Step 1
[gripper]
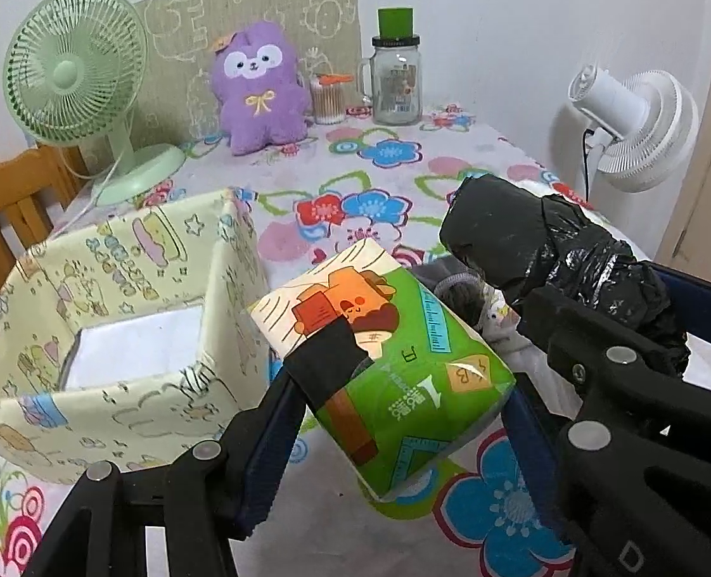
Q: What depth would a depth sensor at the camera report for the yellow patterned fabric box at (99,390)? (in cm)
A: approx. 13.3 centimeters
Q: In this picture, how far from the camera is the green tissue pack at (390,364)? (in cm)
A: approx. 10.8 centimeters
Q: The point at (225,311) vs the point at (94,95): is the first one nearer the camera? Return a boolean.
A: true
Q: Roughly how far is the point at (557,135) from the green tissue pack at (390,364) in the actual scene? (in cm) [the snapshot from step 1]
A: approx. 91.3 centimeters
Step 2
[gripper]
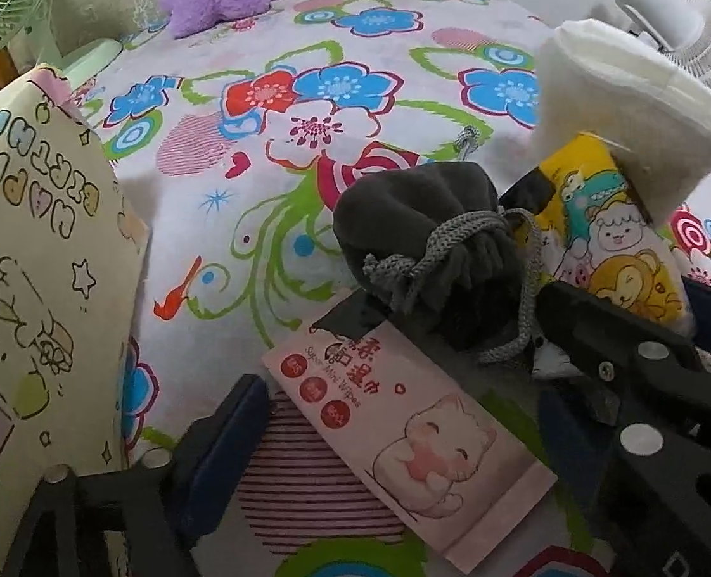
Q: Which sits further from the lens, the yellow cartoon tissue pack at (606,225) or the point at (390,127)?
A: the point at (390,127)
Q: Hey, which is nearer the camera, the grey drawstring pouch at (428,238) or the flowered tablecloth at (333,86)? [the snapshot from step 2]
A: the grey drawstring pouch
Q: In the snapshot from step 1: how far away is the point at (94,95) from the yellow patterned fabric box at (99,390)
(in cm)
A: approx. 42.8 centimeters
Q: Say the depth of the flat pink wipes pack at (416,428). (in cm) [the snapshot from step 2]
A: approx. 10.5 centimeters
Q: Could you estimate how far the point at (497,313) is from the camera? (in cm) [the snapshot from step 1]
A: approx. 24.0 centimeters
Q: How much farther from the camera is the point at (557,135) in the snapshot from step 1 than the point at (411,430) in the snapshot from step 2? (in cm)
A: 68.5 centimeters
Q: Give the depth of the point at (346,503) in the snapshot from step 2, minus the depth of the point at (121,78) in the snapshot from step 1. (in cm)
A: -27.5 centimeters
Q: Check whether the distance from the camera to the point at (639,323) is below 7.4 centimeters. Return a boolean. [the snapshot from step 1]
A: false
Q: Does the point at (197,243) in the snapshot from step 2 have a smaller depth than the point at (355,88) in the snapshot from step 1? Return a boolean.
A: true
